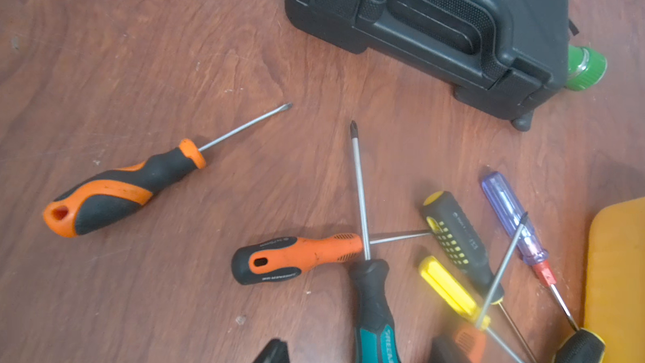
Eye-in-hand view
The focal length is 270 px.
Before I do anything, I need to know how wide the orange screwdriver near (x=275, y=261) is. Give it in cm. Approximately 2.2 cm.
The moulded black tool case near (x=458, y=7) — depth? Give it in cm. 21.6 cm.
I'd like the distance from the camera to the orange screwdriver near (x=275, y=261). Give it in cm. 16.6 cm, roughly.
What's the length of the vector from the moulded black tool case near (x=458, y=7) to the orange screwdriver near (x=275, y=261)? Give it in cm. I get 22.5 cm.
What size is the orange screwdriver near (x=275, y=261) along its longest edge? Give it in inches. It measures roughly 3.3 in.
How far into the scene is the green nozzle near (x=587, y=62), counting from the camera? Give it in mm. That's 277 mm.
